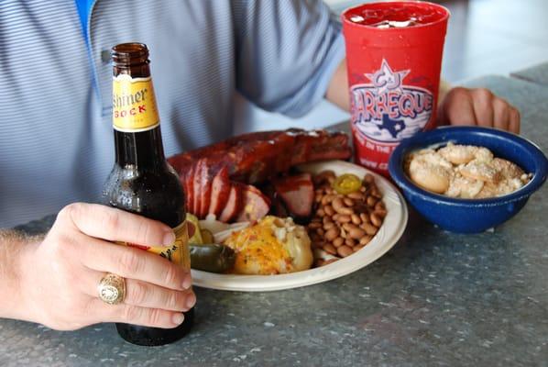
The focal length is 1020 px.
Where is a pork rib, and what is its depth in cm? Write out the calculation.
Location: (250, 167)
Edge pixels: (186, 187), (345, 134)
Apparent size = √((345 - 186)² + (187 - 134)²) = 168 px
True size ≈ 15.6 cm
Depth = focal length · true size / apparent size = 1020 · 15.6 / 168 = 94.7 cm
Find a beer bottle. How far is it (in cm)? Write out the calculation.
Location: (144, 172)
Edge pixels: (127, 43), (166, 343)
Apparent size = √((166 - 127)² + (343 - 43)²) = 303 px
True size ≈ 22.2 cm
Depth = focal length · true size / apparent size = 1020 · 22.2 / 303 = 74.7 cm
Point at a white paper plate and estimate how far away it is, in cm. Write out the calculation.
Location: (334, 267)
Edge pixels: (197, 285), (404, 201)
Apparent size = √((404 - 197)² + (285 - 201)²) = 223 px
True size ≈ 18.1 cm
Depth = focal length · true size / apparent size = 1020 · 18.1 / 223 = 82.8 cm
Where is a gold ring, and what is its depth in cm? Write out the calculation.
Location: (112, 289)
Edge pixels: (112, 273), (112, 304)
Apparent size = 304 - 273 = 31 px
True size ≈ 2.2 cm
Depth = focal length · true size / apparent size = 1020 · 2.2 / 31 = 72.4 cm
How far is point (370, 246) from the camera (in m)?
0.844
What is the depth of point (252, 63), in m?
1.205
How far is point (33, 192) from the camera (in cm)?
107.5
